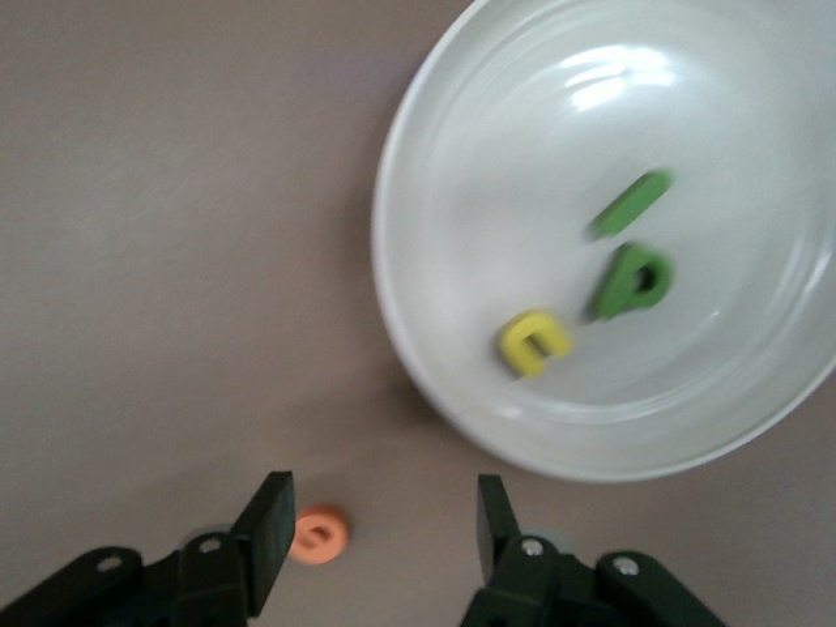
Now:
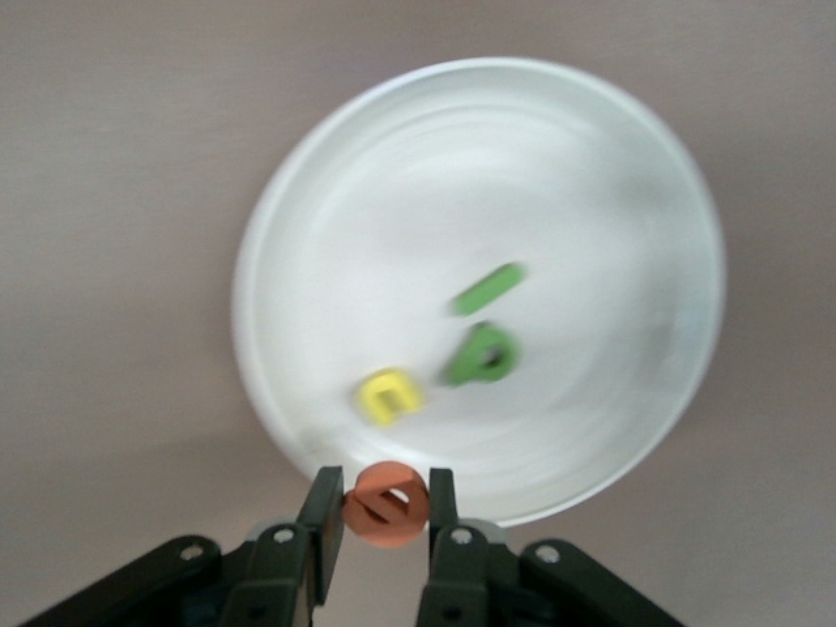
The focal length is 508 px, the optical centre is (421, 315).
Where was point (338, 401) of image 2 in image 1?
[481, 355]
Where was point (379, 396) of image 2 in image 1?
[525, 342]
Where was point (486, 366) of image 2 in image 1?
[639, 291]
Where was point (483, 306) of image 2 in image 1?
[627, 224]
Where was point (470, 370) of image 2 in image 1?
[621, 298]
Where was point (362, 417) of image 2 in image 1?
[507, 370]
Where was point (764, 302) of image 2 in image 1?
out of view
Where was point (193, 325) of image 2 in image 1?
[314, 294]
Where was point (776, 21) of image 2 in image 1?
out of view
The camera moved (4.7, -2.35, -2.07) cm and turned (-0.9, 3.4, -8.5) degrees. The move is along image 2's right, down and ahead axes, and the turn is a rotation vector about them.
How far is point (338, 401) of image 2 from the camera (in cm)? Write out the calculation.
Match in image 1: (481, 355)
Lens distortion: small
Without the rotation = (481, 355) rotated by (0.9, -3.4, 8.5) degrees = (445, 353)
Parallax in x = 445 - 338 = 107 px
Pixels from centre = 445 - 421 = 24 px
Depth = (focal length * move right - pixels from centre * move ahead) / parallax = (508 * 4.7 - 24 * (-2.07)) / 107 = (2387.6 - (-49.68)) / 107 = 2437.28 / 107 = 22.8 cm
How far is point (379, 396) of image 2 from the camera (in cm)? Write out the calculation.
Match in image 1: (525, 342)
Lens distortion: small
Without the rotation = (525, 342) rotated by (0.9, -3.4, 8.5) degrees = (489, 346)
Parallax in x = 489 - 379 = 110 px
Pixels from centre = 489 - 421 = 68 px
Depth = (focal length * move right - pixels from centre * move ahead) / parallax = (508 * 4.7 - 68 * (-2.07)) / 110 = (2387.6 - (-140.76)) / 110 = 2528.36 / 110 = 23.0 cm
